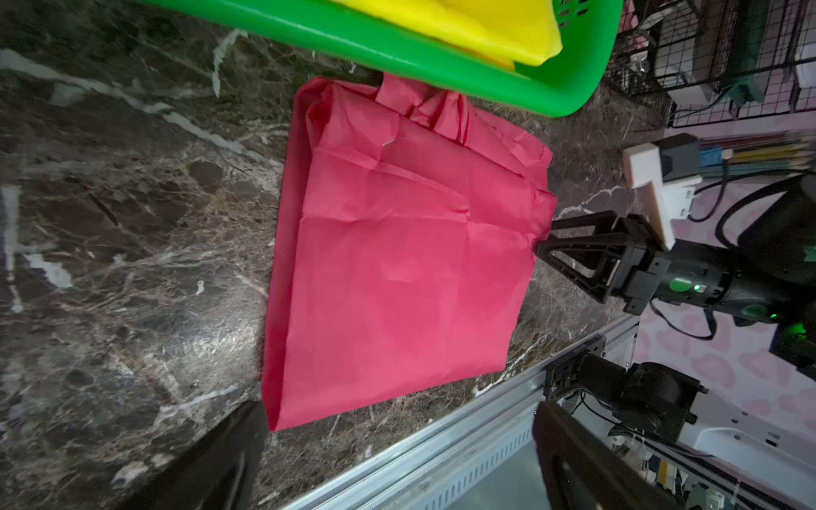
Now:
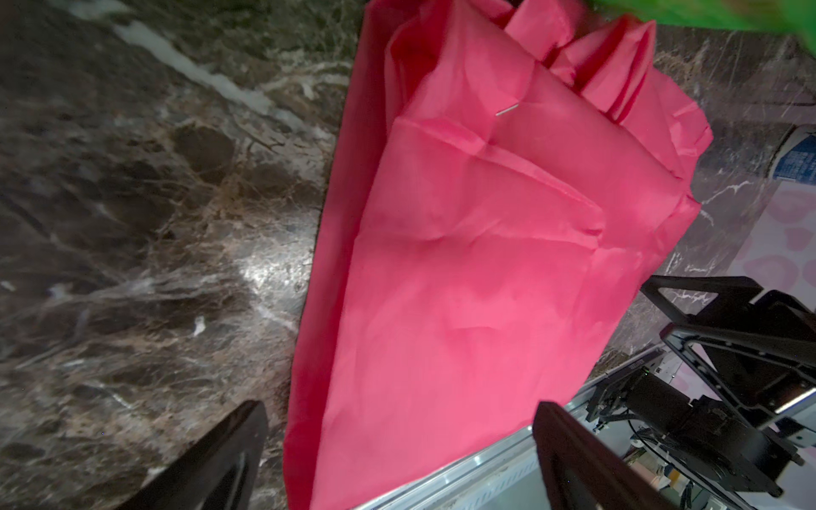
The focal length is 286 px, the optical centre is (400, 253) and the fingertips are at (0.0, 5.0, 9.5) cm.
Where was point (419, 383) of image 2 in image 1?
[358, 327]
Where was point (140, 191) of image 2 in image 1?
[169, 198]
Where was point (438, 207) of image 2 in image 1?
[352, 200]
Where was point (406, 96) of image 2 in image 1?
[319, 137]
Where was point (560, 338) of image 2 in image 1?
[459, 290]
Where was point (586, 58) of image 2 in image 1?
[433, 111]
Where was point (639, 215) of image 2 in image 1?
[504, 204]
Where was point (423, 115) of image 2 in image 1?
[329, 145]
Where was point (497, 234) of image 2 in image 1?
[396, 216]
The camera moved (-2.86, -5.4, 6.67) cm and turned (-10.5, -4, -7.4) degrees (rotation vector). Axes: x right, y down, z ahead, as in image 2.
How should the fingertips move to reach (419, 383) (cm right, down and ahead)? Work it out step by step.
In image 1: (358, 327)
Lens distortion: small
Without the rotation = (358, 327) rotated by (10.5, 4, 7.4) degrees = (374, 268)
Shift in y = 268 - 383 = -115 px
Pixels from centre = 268 - 253 = 15 px
Depth = (focal length × move down - pixels from centre × move ahead) / shift = (286 × (-5.4) - 15 × 6.67) / (-115) = (-1544.4 - 100.05) / (-115) = -1644.45 / (-115) = 14.3 cm
Right of the camera ≈ 1.0 cm
Down from the camera ≈ 6.1 cm
Offset = (right, down, depth) - fingertips = (1.0, 6.1, 14.3) - (0.0, 5.0, 9.5) = (1.0, 1.1, 4.8) cm
If I closed now, would that point be between the fingertips? no
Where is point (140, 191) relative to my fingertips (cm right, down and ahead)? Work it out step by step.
In image 1: (169, 198)
Lens distortion: small
Without the rotation = (169, 198) rotated by (10.5, 4, 7.4) degrees = (200, 117)
Shift in y = 117 - 191 = -74 px
Pixels from centre = 117 - 253 = -136 px
Depth = (focal length × move down - pixels from centre × move ahead) / shift = (286 × (-5.4) - (-136) × 6.67) / (-74) = (-1544.4 - (-907.12)) / (-74) = -637.28 / (-74) = 8.6 cm
Right of the camera = (x - centre x) × depth / focal length = (140 - 400) × 8.6 / 286 = -7.8 cm
Down from the camera = (y - centre y) × depth / focal length = (191 - 253) × 8.6 / 286 = -1.9 cm
Offset = (right, down, depth) - fingertips = (-7.8, -1.9, 8.6) - (0.0, 5.0, 9.5) = (-7.8, -6.9, -0.9) cm
If I closed now, would that point be between the fingertips? no
